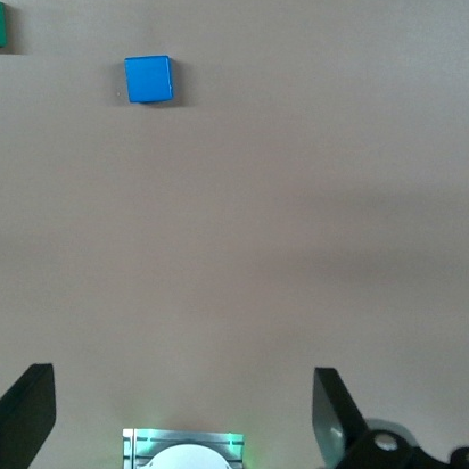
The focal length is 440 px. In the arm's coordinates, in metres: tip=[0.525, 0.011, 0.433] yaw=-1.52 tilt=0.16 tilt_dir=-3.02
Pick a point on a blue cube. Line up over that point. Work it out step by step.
Blue cube: at (147, 79)
Going straight down, the gripper lands at: (202, 172)
Gap right in the image ≈ -0.058 m
Gap up in the image ≈ 0.118 m
Image right, in the arm's axes = (cos(yaw), sin(yaw)) = (cos(-1.52), sin(-1.52)) = (0.051, -0.999)
Image up, in the arm's axes = (-sin(yaw), cos(yaw)) = (0.999, 0.051)
Move = gap right × image right + gap up × image up = -0.058 × (0.051, -0.999) + 0.118 × (0.999, 0.051) = (0.115, 0.064) m
New position = tip + move = (0.525, 0.011) + (0.115, 0.064) = (0.640, 0.075) m
Distance to move = √(0.115² + 0.064²) = 0.132 m
Lined up already (within 0.02 m)? 0.132 ≥ 0.02, so no
